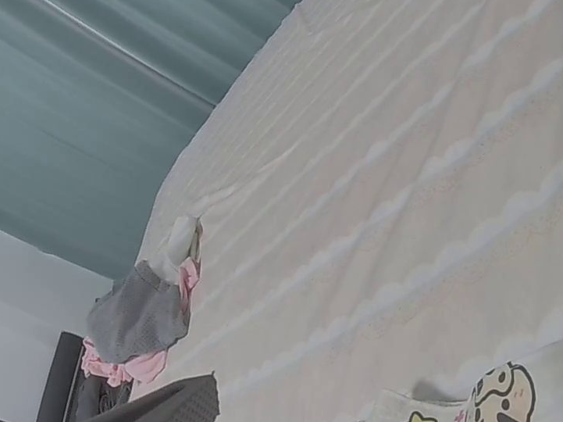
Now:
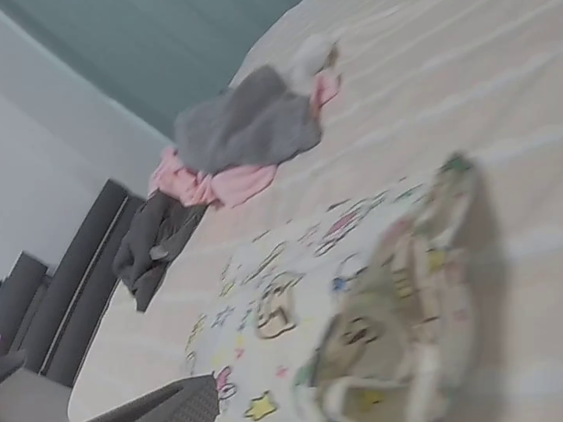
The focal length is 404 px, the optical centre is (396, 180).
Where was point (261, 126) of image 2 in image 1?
[146, 321]
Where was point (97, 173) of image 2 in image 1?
[50, 328]
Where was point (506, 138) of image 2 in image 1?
[264, 360]
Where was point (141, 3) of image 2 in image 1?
[52, 163]
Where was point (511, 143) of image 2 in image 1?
[266, 365]
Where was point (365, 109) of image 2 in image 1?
[208, 306]
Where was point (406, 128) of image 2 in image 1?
[225, 335]
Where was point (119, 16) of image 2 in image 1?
[34, 177]
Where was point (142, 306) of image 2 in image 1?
out of view
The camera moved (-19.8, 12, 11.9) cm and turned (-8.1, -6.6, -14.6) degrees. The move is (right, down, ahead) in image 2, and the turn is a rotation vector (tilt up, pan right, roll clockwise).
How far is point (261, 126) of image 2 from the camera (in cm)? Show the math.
In image 1: (146, 321)
Lens distortion: too large to triangulate
Depth by eye ≈ 54.2 cm
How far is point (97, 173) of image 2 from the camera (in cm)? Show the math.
In image 1: (50, 328)
Lens distortion: too large to triangulate
Depth by eye ≈ 207.7 cm
